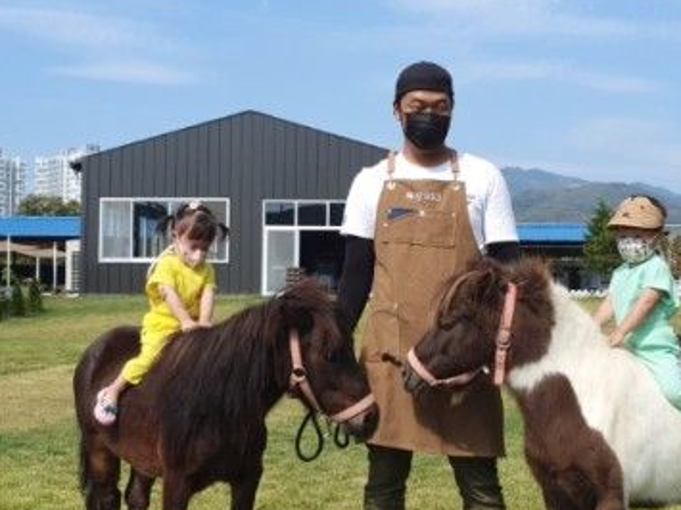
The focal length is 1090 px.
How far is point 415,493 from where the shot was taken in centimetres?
766

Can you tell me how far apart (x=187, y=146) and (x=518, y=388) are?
3178 centimetres

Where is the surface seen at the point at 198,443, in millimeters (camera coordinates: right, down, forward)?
(-615, 824, 4793)

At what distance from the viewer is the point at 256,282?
35434 mm

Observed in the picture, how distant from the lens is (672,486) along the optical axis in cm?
444

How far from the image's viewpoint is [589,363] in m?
4.34

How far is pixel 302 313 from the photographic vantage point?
4645mm

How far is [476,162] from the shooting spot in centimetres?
475

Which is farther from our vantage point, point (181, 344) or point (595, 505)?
point (181, 344)

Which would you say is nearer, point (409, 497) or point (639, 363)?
point (639, 363)

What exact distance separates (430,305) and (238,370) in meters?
0.89

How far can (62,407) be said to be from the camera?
12.7 metres

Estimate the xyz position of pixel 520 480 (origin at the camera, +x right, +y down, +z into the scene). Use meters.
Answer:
(1.36, 1.70, 8.14)

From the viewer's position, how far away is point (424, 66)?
4689mm

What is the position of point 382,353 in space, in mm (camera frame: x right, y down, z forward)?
(181, 420, 4618)

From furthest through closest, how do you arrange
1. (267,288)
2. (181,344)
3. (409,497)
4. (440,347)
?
(267,288), (409,497), (181,344), (440,347)

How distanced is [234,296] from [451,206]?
29.0 meters

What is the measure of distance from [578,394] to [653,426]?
37 cm

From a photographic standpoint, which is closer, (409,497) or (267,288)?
(409,497)

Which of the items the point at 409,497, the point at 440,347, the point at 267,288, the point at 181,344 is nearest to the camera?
the point at 440,347

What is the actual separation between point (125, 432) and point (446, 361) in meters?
1.86

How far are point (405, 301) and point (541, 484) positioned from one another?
36.8 inches

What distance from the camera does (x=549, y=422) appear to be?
4277 millimetres
